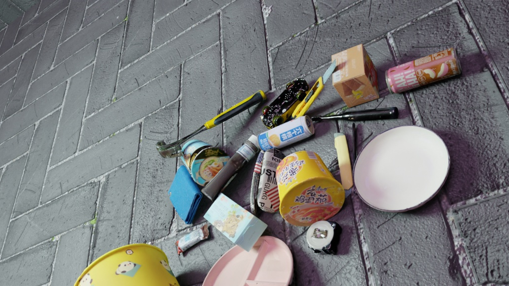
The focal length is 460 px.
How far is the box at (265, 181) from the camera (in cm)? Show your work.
Edge pixels: (270, 148), (263, 211)
Actual size across the line of sight ≈ 15.0 cm
Size in the image = sqrt((270 - 263)^2 + (211 - 148)^2) = 63 px
Distance from the camera = focal length * actual size / size in the image = 460 * 15.0 / 63 = 109.5 cm
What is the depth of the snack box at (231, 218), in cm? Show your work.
Edge pixels: (211, 205), (257, 239)
Actual size across the line of sight ≈ 13.4 cm
Size in the image = sqrt((257 - 211)^2 + (239 - 205)^2) = 57 px
Distance from the camera = focal length * actual size / size in the image = 460 * 13.4 / 57 = 108.1 cm
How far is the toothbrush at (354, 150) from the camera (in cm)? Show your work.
Edge pixels: (352, 123), (353, 171)
Actual size across the line of sight ≈ 10.5 cm
Size in the image = sqrt((353 - 352)^2 + (171 - 123)^2) = 48 px
Distance from the camera = focal length * actual size / size in the image = 460 * 10.5 / 48 = 100.6 cm
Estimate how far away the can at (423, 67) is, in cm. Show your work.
Edge pixels: (386, 84), (458, 60)
Actual size across the line of sight ≈ 16.2 cm
Size in the image = sqrt((458 - 386)^2 + (84 - 60)^2) = 76 px
Distance from the camera = focal length * actual size / size in the image = 460 * 16.2 / 76 = 98.1 cm
